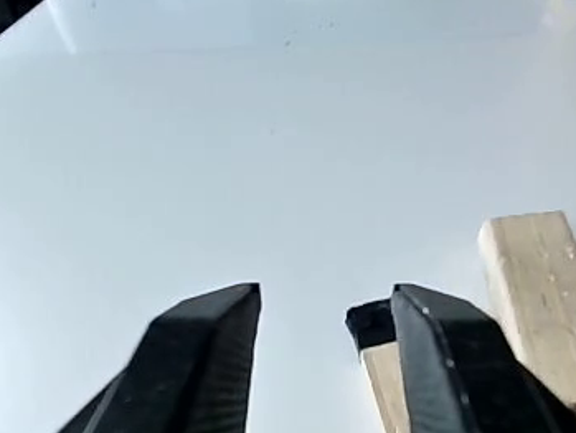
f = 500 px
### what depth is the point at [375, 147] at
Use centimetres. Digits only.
30.3

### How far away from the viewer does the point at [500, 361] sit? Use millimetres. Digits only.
64

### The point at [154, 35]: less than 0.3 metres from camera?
no

